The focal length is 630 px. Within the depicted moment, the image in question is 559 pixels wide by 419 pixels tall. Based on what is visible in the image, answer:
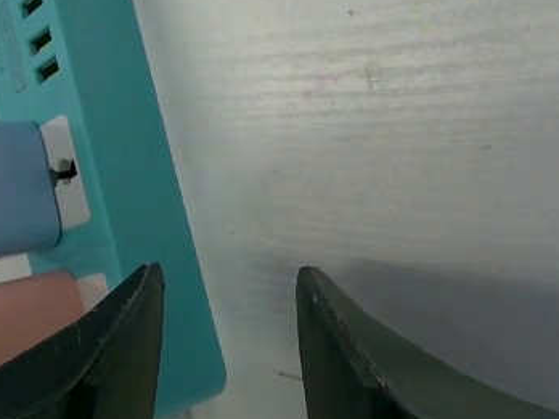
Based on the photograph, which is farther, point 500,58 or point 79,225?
point 79,225

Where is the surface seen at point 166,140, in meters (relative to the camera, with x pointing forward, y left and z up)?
(0.201, 0.037, 0.022)

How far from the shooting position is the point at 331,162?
16.7cm

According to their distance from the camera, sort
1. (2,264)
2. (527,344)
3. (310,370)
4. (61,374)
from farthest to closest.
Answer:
(2,264) > (527,344) > (310,370) > (61,374)

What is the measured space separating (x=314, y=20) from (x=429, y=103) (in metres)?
0.039

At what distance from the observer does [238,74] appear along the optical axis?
7.16 inches

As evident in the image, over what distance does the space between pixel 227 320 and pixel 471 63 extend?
4.10 inches

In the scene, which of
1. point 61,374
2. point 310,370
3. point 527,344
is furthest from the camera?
point 527,344

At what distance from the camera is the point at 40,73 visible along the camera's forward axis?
7.61 inches

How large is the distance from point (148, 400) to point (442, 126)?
3.48 inches

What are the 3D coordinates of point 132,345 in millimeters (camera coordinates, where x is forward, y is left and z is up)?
(105, 25, -23)

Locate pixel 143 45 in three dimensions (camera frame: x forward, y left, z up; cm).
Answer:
(20.4, 4.5, 5.4)

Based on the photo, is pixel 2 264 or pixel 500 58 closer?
pixel 500 58

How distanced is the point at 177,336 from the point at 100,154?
59mm

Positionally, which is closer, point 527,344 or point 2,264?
point 527,344

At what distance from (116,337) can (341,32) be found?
3.91 inches

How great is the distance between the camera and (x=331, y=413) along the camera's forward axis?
0.096 meters

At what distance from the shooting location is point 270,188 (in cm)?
18.0

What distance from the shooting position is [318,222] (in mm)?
172

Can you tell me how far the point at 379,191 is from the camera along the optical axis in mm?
159

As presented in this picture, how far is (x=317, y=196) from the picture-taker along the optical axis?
0.171 meters

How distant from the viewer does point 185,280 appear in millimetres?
195

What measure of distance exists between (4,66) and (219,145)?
0.260 feet
